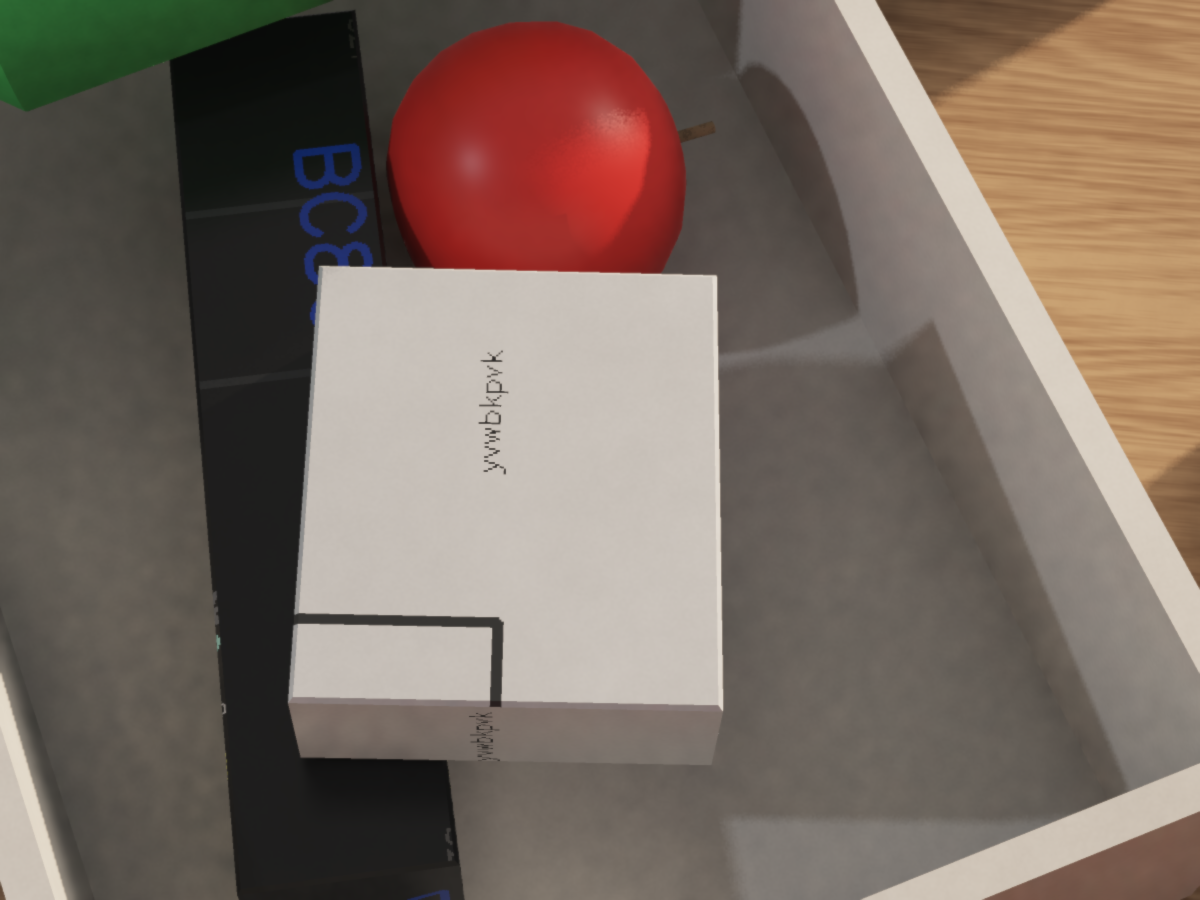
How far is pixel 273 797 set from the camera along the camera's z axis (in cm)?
41.9

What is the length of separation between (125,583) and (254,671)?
64mm

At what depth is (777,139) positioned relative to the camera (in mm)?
525

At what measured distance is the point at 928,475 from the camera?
49.6 centimetres

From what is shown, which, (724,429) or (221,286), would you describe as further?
(724,429)

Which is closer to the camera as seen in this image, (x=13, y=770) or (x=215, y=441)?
(x=13, y=770)

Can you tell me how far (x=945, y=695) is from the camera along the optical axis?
0.475 meters

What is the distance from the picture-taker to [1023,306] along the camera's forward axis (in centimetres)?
43.1

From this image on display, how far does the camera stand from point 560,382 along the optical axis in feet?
1.391

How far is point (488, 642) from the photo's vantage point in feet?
1.318

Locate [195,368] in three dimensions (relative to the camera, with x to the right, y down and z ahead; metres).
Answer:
(-0.076, -0.015, 0.456)

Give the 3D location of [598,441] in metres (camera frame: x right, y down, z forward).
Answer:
(0.000, -0.001, 0.419)

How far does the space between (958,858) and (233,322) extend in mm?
171

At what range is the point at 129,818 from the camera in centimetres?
46.2

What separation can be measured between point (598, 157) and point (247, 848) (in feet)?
0.473

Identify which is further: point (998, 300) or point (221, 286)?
point (221, 286)

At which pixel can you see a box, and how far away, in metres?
[253, 356], 0.457 metres

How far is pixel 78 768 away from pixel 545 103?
0.155 meters
